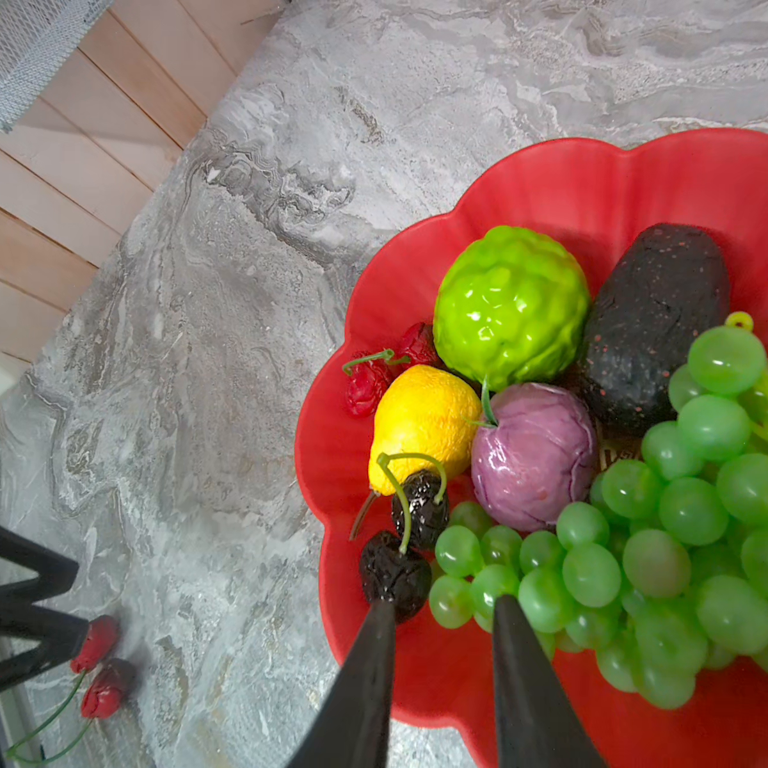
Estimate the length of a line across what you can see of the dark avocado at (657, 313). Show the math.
Physical size ≈ 8.4 cm
Edge pixels: (603, 421), (700, 230)
Size in pixels = √((700 − 603)² + (421 − 230)²) = 214 px
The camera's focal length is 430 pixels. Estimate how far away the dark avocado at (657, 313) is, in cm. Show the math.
Distance from the camera = focal length × physical size / size in pixels = 430 × 8.4 / 214 = 16.9 cm
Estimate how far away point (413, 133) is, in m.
0.352
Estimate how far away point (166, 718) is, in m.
0.245
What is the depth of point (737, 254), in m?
0.187
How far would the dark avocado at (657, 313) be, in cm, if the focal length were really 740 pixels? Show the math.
Distance from the camera = focal length × physical size / size in pixels = 740 × 8.4 / 214 = 29.0 cm
